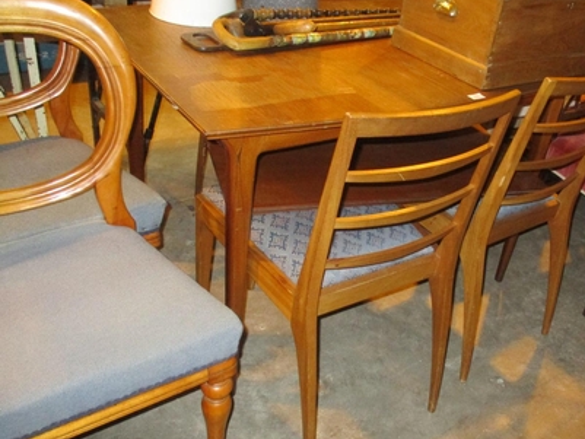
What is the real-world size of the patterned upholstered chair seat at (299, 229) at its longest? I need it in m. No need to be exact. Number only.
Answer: 0.5
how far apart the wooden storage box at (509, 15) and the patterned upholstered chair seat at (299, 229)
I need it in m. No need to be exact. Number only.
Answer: 0.7
